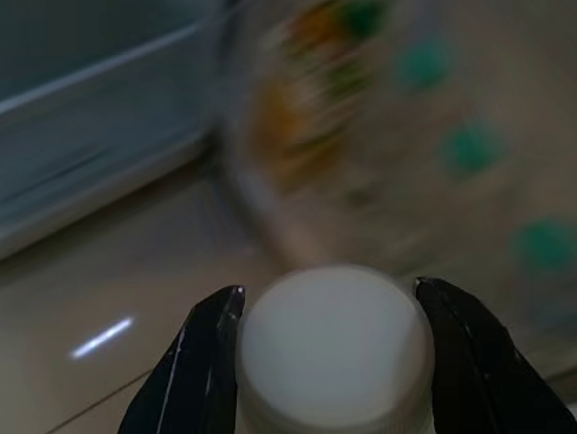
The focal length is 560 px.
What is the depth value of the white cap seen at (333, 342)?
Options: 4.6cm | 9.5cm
9.5cm
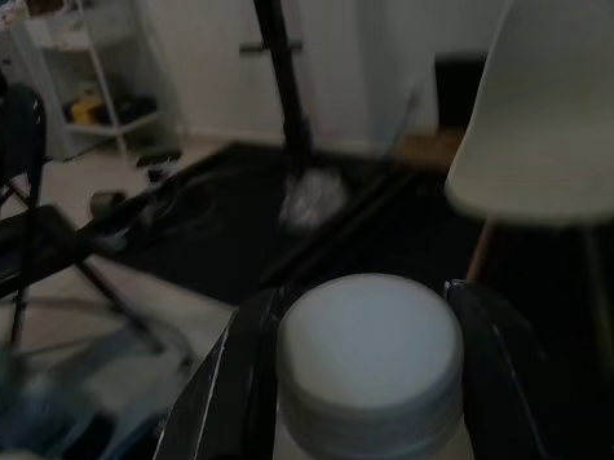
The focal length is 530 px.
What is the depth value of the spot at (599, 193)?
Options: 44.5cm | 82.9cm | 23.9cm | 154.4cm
82.9cm
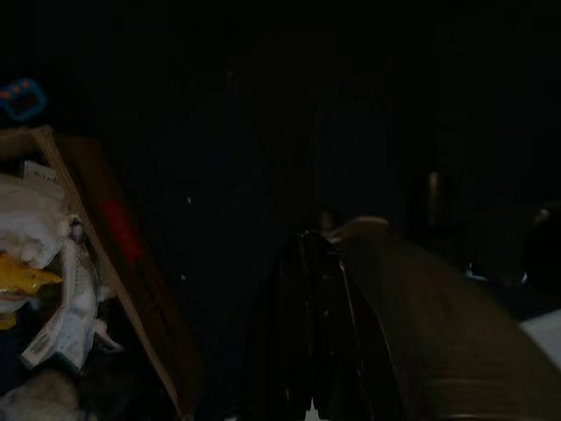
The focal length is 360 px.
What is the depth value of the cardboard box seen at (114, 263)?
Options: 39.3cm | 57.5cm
39.3cm
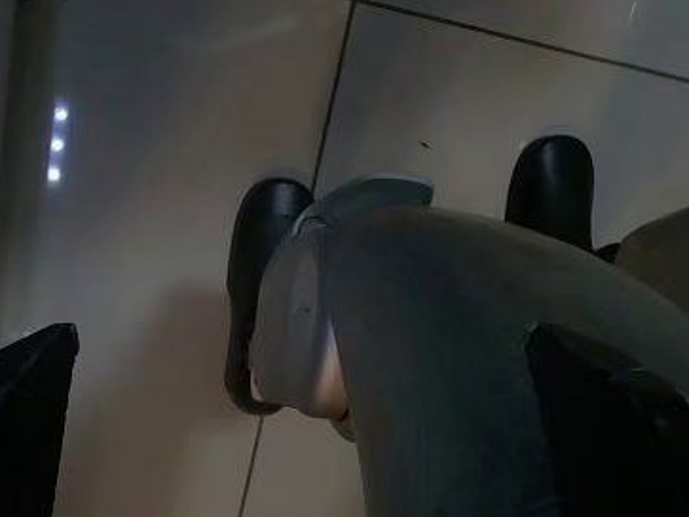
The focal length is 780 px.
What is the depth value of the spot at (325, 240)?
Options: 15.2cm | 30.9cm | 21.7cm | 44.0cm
30.9cm
